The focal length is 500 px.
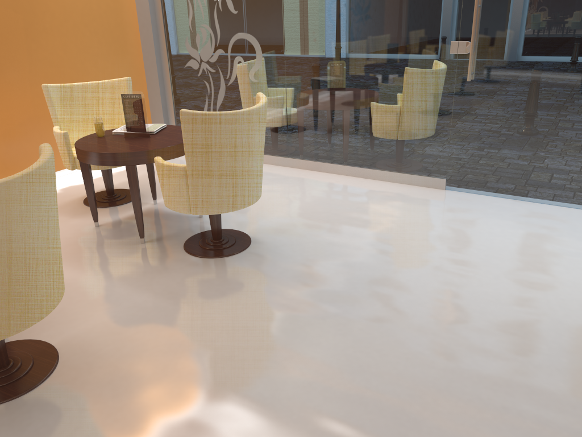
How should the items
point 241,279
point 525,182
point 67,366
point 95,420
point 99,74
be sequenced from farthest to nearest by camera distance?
1. point 99,74
2. point 525,182
3. point 241,279
4. point 67,366
5. point 95,420

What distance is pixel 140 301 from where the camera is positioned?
289cm

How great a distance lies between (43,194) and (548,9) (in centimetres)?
355

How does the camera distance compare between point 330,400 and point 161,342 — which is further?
point 161,342

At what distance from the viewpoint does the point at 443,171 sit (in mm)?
4436

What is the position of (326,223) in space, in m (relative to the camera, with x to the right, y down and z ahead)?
(0.27, 0.04, 3.85)

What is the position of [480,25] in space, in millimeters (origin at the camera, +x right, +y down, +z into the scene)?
(1462, -1484, 3887)

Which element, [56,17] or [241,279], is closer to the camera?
[241,279]

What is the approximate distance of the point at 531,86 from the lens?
385 centimetres

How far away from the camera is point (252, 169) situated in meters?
3.18

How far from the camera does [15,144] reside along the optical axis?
463 centimetres

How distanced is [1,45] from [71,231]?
1873 mm

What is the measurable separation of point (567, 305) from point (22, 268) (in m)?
2.66

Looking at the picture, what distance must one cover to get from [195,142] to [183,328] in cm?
105

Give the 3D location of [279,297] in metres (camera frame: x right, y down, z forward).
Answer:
(-0.06, 0.45, 2.89)

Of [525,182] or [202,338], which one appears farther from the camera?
[525,182]

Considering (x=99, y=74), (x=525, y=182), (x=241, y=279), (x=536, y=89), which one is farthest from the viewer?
(x=99, y=74)

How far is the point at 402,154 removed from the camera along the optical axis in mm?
4581

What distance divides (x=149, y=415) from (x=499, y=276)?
2.12m

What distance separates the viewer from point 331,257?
3.33 meters

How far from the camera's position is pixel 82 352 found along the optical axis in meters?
2.47

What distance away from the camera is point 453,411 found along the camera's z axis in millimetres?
2034

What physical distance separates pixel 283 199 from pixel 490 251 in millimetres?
1779
